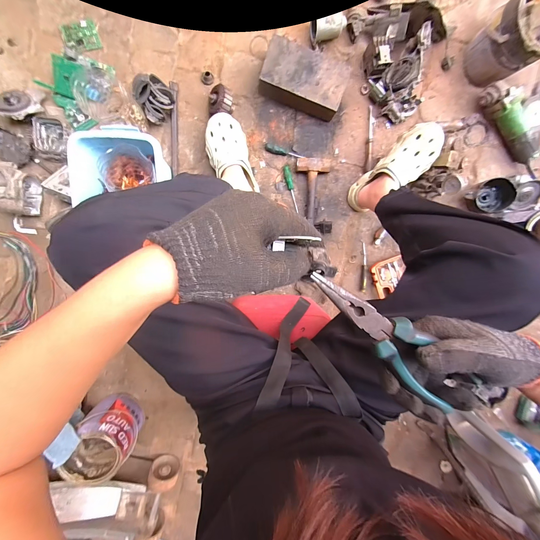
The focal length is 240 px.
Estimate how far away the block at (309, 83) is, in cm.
65.8
